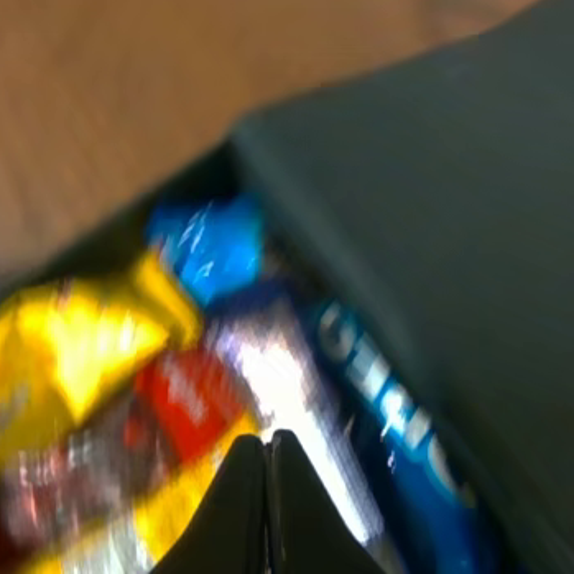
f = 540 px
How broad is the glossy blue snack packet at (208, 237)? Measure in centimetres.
3.8 centimetres
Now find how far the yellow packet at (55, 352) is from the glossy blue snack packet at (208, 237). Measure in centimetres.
6.7 centimetres
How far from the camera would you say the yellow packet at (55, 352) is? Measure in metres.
0.184 metres
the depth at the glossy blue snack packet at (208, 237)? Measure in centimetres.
20.0 centimetres
